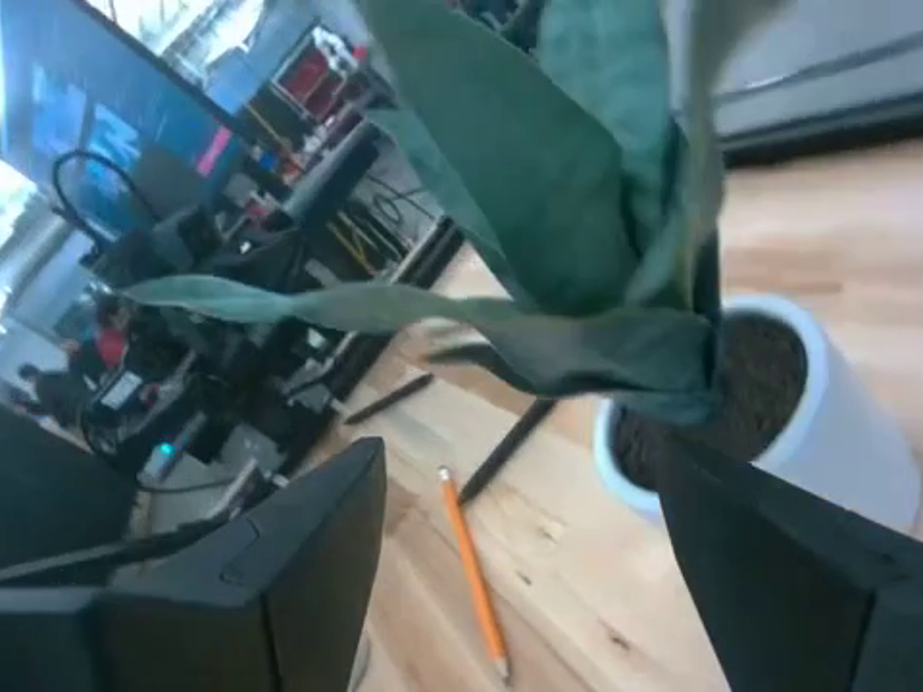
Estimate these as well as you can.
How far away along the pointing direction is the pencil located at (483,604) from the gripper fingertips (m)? That'd be 0.185 meters.
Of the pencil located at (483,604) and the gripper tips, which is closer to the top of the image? The gripper tips are closer to the top edge than the pencil located at (483,604).
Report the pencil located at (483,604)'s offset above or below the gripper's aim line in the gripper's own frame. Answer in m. It's 0.204 meters down.
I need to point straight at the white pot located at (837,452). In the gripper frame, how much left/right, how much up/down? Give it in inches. Shift 4.3 inches right and 1.8 inches down.
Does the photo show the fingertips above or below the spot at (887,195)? In the photo, the fingertips are below the spot at (887,195).
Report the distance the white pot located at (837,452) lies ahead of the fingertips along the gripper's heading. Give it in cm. 8.0 centimeters.
